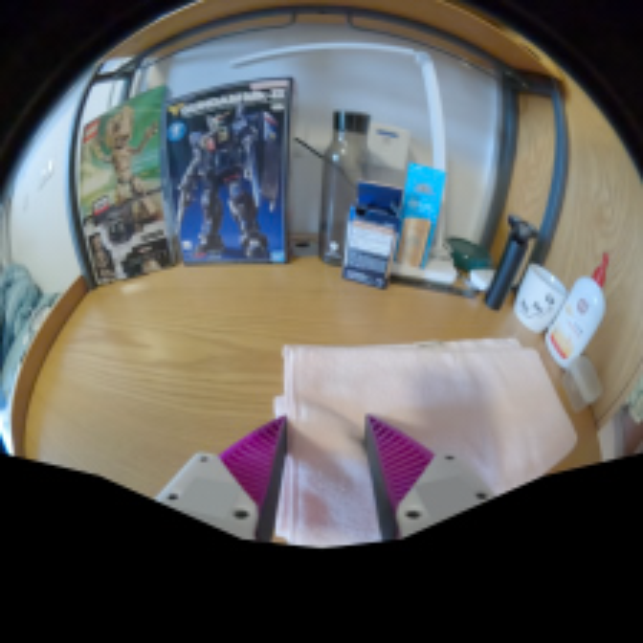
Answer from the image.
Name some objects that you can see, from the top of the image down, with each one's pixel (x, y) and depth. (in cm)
blue Gundam model box: [228, 147]; 26.4 cm
white box: [388, 147]; 37.1 cm
clear bottle: [345, 159]; 30.5 cm
light blue box: [423, 190]; 30.4 cm
dark blue small box: [374, 228]; 31.3 cm
black cylindrical device: [521, 231]; 25.9 cm
pink folded towel: [489, 403]; 21.3 cm

